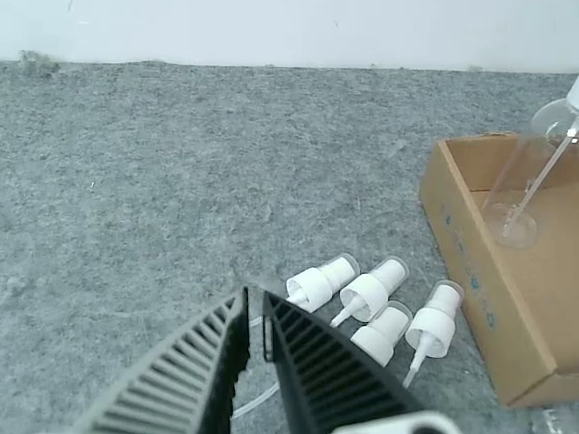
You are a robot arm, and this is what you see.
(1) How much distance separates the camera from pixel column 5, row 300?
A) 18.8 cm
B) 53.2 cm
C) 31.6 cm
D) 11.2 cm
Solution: C
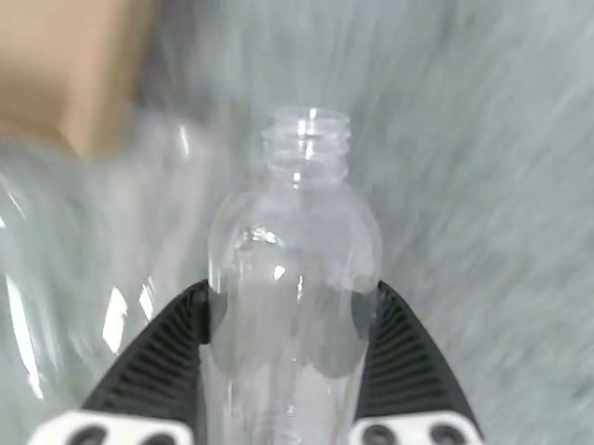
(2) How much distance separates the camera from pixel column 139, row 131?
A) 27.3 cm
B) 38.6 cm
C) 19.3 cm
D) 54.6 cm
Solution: C
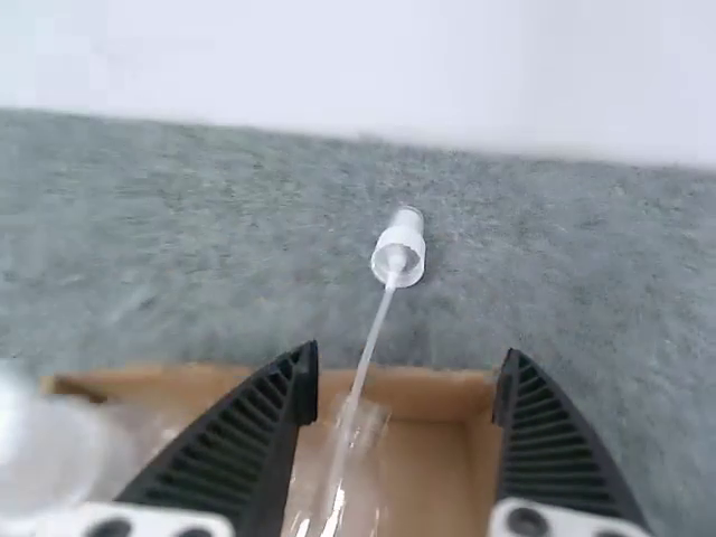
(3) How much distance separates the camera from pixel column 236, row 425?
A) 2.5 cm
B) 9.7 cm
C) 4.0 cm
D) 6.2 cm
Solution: B
